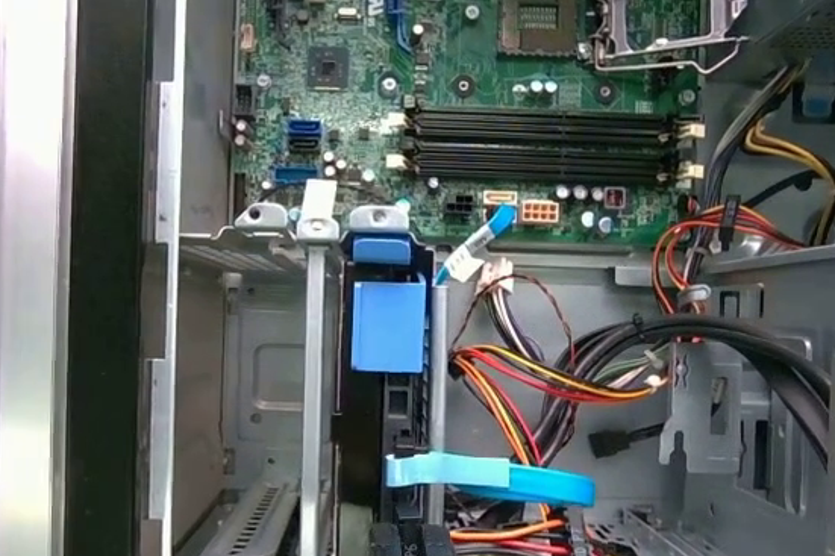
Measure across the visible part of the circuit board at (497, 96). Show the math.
Actual size ≈ 24.0 cm
Edge pixels: (237, 96), (696, 96)
Apparent size = 696 − 237 = 459 px
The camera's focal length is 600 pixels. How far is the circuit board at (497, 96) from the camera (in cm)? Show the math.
Distance from the camera = focal length × actual size / apparent size = 600 × 24.0 / 459 = 31.4 cm
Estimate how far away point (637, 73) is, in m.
0.314
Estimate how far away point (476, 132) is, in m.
0.308
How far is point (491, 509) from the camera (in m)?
0.262
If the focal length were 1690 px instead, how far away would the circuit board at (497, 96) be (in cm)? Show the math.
Distance from the camera = focal length × actual size / apparent size = 1690 × 24.0 / 459 = 88.4 cm
